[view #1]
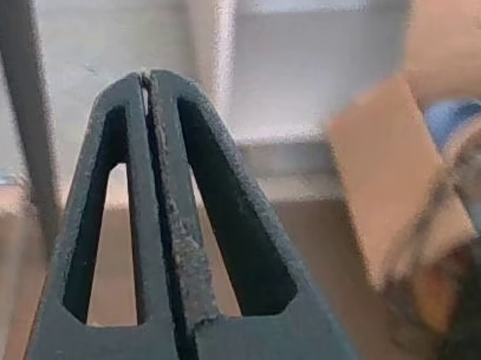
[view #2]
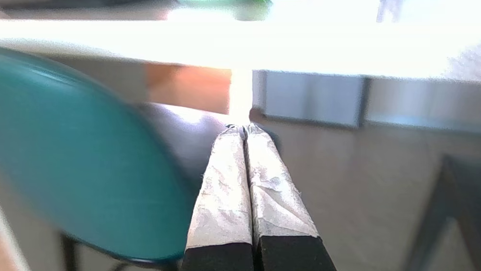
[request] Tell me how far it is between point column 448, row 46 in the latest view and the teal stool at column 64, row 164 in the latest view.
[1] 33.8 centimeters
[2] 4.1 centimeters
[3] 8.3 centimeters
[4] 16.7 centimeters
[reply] 1
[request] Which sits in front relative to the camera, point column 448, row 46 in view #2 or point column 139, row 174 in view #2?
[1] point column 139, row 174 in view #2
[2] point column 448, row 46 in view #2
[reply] 2
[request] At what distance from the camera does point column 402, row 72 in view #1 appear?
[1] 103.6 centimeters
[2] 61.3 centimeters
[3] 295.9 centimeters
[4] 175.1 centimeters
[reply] 1
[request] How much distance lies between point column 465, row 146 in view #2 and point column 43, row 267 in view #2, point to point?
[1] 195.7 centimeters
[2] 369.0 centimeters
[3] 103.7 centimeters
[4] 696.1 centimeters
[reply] 1
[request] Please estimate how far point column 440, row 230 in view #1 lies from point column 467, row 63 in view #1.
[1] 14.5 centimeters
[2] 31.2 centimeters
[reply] 2
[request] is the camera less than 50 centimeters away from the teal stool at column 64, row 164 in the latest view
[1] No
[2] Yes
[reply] 2
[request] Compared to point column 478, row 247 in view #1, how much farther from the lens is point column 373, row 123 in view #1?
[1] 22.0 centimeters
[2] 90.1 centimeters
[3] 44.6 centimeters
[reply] 1
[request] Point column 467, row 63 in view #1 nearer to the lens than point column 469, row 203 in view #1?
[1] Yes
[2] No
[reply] 2
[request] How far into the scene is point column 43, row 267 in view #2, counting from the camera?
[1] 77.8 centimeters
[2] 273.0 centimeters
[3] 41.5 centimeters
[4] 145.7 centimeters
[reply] 1
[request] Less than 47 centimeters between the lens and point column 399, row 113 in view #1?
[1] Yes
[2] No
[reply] 2
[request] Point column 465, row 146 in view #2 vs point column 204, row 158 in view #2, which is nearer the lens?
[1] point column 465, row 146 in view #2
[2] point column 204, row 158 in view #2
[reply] 2
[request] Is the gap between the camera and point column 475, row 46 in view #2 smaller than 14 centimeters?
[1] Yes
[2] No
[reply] 2
